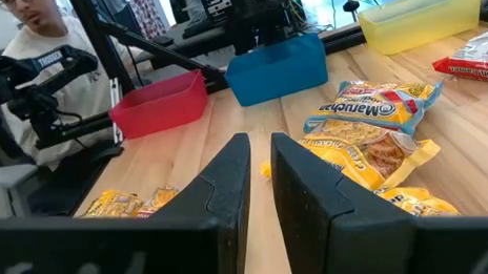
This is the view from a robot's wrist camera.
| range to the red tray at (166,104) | 65.0 cm |
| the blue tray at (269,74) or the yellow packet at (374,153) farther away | the blue tray |
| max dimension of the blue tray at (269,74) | 17.3 cm |
